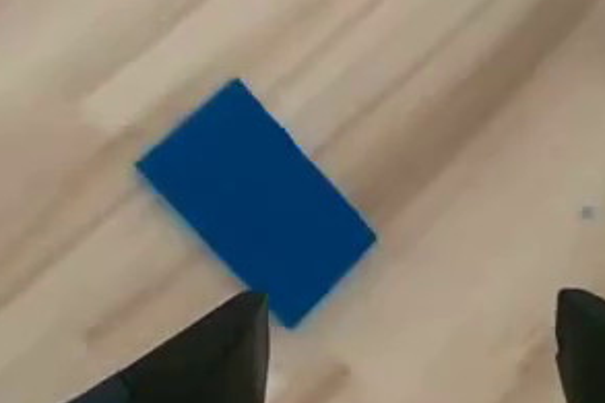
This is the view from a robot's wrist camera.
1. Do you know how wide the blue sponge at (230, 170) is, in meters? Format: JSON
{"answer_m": 0.060}
